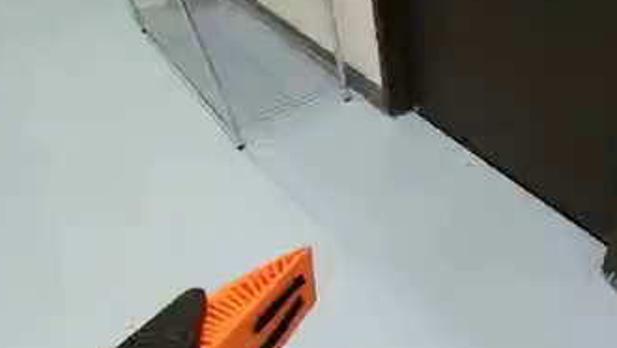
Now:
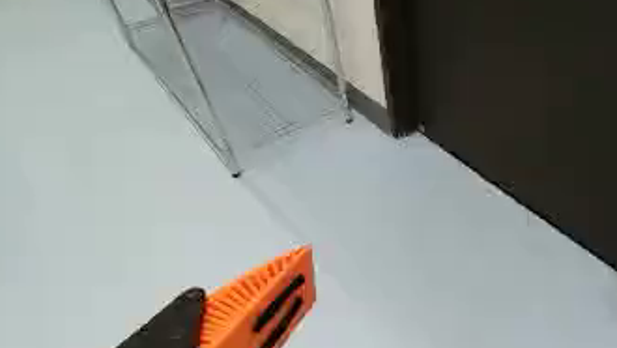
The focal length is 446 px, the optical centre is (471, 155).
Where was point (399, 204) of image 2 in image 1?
[391, 175]
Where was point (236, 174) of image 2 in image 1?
[240, 147]
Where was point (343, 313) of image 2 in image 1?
[335, 268]
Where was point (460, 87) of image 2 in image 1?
[449, 64]
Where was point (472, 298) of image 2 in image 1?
[455, 257]
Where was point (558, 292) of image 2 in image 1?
[535, 254]
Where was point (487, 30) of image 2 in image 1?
[472, 9]
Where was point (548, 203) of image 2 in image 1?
[530, 173]
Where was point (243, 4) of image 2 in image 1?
out of view
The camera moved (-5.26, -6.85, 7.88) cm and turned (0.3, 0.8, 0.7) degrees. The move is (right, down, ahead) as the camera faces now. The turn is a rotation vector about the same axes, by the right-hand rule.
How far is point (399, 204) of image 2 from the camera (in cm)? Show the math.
In image 1: (391, 175)
Lens distortion: small
With the camera's turn undone = (391, 175) rotated by (-0.3, -0.8, -0.7) degrees = (385, 178)
Disparity in y = 178 - 204 = -26 px
Pixels from centre = 178 - 155 = 23 px
Depth = (focal length × move down - pixels from centre × move ahead) / disparity = (446 × (-6.85) - 23 × 7.88) / (-26) = (-3055.1 - 181.24) / (-26) = -3236.34 / (-26) = 124.5 cm
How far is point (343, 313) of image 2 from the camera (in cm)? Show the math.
In image 1: (335, 268)
Lens distortion: small
With the camera's turn undone = (335, 268) rotated by (-0.3, -0.8, -0.7) degrees = (329, 273)
Disparity in y = 273 - 313 = -40 px
Pixels from centre = 273 - 155 = 118 px
Depth = (focal length × move down - pixels from centre × move ahead) / disparity = (446 × (-6.85) - 118 × 7.88) / (-40) = (-3055.1 - 929.84) / (-40) = -3984.94 / (-40) = 99.6 cm
